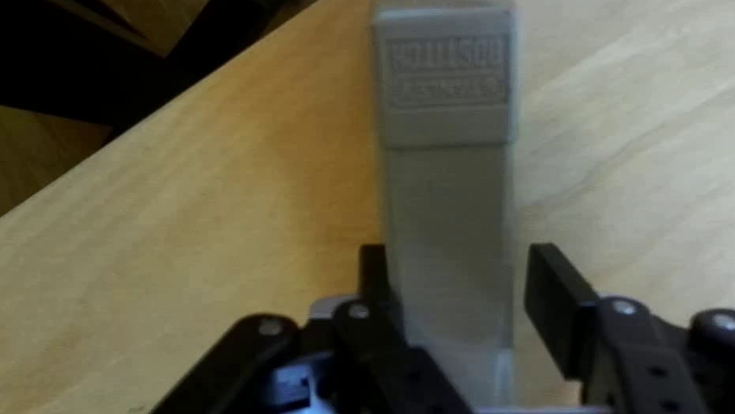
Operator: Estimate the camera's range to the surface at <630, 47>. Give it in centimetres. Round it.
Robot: around 18 centimetres
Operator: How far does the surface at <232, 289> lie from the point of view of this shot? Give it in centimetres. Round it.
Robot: around 19 centimetres
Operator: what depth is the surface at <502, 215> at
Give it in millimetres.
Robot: around 149 millimetres
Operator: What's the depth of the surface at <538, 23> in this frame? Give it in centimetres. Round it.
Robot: around 18 centimetres
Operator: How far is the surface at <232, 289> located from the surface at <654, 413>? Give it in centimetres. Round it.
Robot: around 14 centimetres
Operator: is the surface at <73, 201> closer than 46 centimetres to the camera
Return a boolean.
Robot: true
